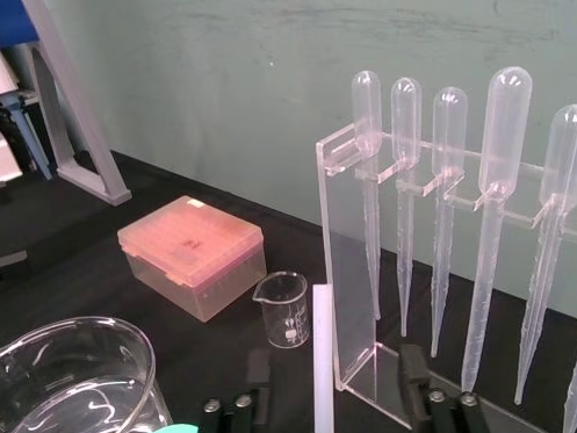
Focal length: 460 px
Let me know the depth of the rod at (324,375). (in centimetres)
The depth is 16.2 cm.
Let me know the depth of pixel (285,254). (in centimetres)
The depth is 47.0 cm.
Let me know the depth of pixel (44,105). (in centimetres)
The depth is 61.1 cm.
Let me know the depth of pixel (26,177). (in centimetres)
The depth is 70.5 cm.
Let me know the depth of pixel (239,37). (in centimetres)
The depth is 82.9 cm.
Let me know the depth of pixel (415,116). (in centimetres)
The depth is 20.1 cm.
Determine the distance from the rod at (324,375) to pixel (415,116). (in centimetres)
The distance is about 11.6 cm.
